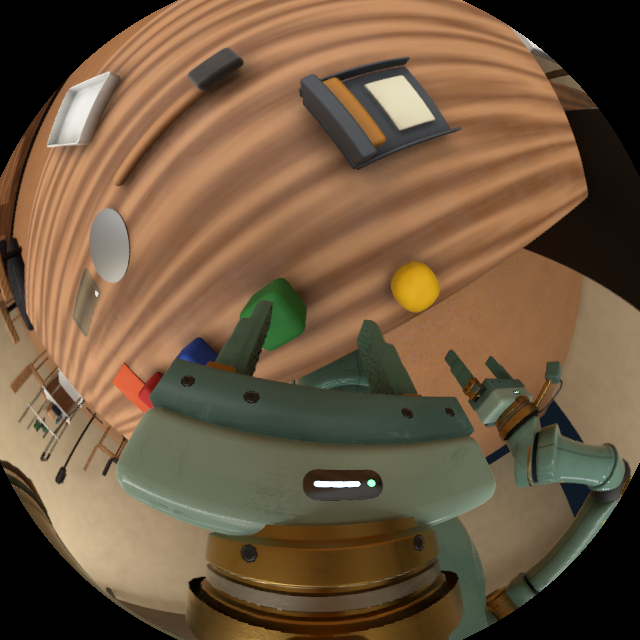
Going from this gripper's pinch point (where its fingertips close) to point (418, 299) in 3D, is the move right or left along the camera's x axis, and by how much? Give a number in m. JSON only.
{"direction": "right", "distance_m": 0.094}

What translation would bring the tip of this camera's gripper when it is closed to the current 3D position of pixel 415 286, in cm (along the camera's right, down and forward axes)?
(8.9, -3.2, 2.3)

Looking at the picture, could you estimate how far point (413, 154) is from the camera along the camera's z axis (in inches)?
5.97

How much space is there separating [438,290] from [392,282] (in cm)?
4.7

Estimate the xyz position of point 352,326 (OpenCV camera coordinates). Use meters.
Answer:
(0.038, 0.008, 0.245)

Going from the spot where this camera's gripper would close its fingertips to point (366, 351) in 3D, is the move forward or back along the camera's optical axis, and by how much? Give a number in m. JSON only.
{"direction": "back", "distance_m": 0.019}

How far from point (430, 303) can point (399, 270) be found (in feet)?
0.15

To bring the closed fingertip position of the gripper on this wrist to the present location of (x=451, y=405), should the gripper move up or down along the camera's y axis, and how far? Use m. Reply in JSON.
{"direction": "down", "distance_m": 0.033}

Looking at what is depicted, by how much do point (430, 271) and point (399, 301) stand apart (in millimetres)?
43

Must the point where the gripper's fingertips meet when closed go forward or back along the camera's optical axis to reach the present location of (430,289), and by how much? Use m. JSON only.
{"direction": "forward", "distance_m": 0.023}

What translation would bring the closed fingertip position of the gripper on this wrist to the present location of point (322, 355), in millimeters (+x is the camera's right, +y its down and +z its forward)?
(5, 43, 112)

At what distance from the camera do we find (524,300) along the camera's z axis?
1.09 m

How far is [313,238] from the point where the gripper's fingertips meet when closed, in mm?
93

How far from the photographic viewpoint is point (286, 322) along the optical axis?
0.584 ft

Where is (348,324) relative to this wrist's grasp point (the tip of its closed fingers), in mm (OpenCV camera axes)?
(35, 4, 91)

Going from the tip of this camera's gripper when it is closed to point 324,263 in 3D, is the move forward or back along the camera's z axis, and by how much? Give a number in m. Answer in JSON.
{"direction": "forward", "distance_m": 0.056}

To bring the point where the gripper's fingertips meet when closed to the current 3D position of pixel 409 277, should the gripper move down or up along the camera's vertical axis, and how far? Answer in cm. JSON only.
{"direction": "up", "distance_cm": 4.1}

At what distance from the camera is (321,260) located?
207 millimetres

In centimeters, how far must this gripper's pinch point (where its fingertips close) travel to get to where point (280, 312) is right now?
3.8

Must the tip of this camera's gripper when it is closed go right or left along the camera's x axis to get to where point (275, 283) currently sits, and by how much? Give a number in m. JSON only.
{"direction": "left", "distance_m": 0.039}
